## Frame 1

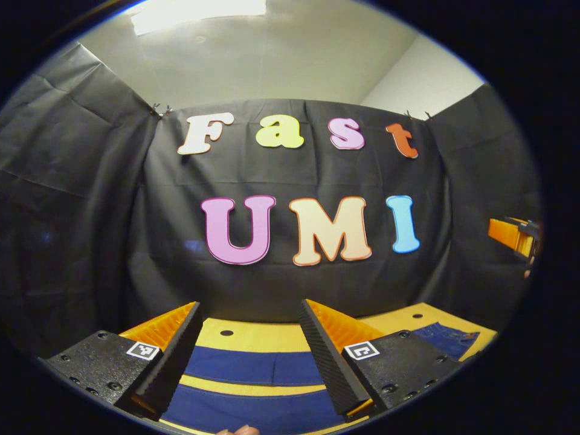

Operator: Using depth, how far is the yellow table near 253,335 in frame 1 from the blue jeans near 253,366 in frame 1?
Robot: 23.5 cm
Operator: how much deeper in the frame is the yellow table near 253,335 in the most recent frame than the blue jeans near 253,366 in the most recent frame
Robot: 22.8 cm
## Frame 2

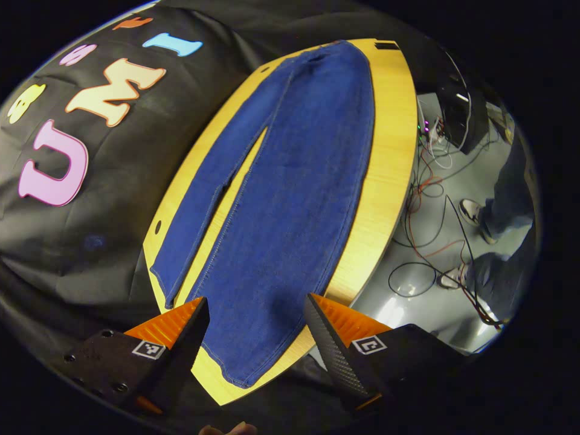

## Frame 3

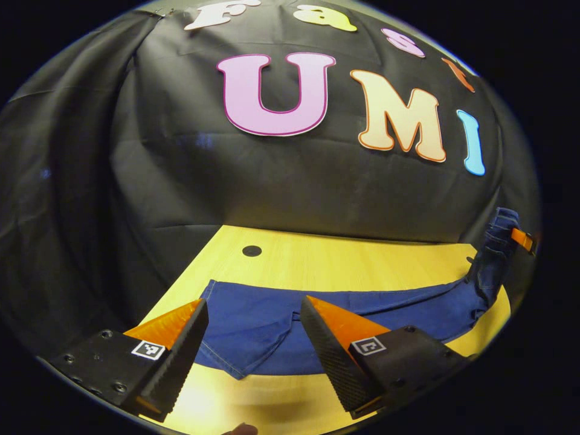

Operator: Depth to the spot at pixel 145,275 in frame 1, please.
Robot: 67.9 cm
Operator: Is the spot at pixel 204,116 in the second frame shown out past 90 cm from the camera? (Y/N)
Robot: N
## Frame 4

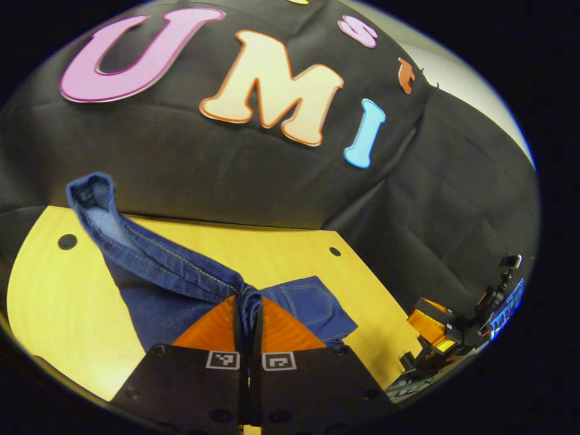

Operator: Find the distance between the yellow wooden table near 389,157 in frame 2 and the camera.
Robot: 17.8 cm
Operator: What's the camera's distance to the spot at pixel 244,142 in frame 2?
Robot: 38.7 cm
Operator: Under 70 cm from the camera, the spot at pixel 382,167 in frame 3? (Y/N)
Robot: Y
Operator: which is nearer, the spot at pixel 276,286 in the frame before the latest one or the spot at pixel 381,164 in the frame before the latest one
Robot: the spot at pixel 276,286 in the frame before the latest one
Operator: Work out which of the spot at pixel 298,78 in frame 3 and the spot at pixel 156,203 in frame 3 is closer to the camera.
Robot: the spot at pixel 298,78 in frame 3
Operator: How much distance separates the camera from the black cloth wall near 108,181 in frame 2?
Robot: 43.9 cm
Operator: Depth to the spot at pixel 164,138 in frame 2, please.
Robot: 55.0 cm
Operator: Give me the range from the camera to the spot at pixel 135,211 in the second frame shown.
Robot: 56.6 cm
